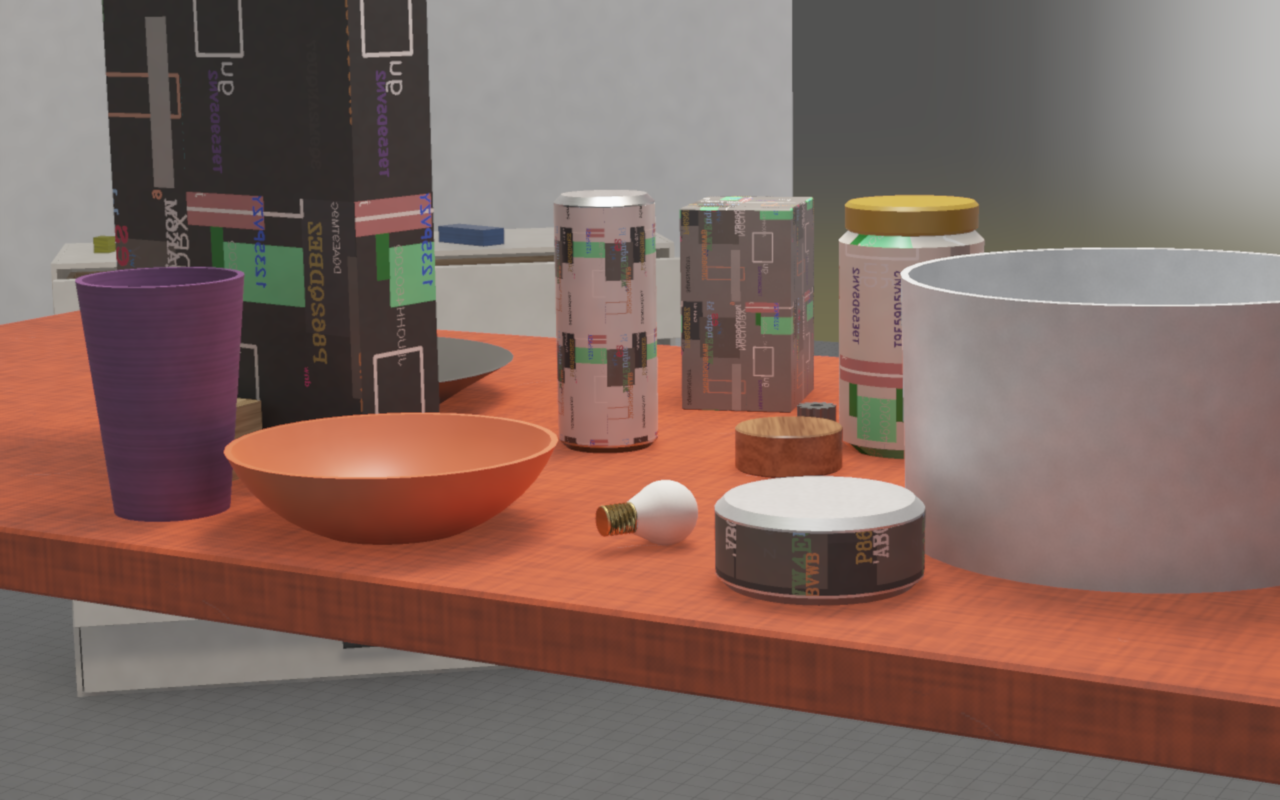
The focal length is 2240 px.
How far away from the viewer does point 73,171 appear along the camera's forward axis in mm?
4130

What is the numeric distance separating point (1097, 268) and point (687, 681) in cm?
32.5

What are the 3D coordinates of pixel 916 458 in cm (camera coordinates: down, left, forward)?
(2.5, -11.8, 95.5)

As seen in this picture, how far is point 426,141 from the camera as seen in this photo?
1.113 m

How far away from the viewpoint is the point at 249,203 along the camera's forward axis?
1122 mm

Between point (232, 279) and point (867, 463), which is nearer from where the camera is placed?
point (232, 279)

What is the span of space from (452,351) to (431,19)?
11.873ft

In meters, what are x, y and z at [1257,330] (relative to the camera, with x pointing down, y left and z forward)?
(-0.027, -0.239, 0.869)

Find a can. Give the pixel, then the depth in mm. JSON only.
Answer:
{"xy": [606, 320], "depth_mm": 1158}

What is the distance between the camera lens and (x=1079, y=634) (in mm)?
833

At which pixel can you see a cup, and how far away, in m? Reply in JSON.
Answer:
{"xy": [165, 385], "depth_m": 1.018}

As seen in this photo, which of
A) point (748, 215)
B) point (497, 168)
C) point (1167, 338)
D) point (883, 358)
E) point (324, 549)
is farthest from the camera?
point (497, 168)

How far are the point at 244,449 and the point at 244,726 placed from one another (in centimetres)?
192.2

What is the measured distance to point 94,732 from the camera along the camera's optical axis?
9.389ft

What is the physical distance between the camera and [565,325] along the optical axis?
116.9cm

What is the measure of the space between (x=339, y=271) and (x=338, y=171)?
49 mm

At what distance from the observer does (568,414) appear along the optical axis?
1.176m

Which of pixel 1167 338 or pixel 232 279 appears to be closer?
pixel 1167 338

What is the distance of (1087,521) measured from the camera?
888 mm
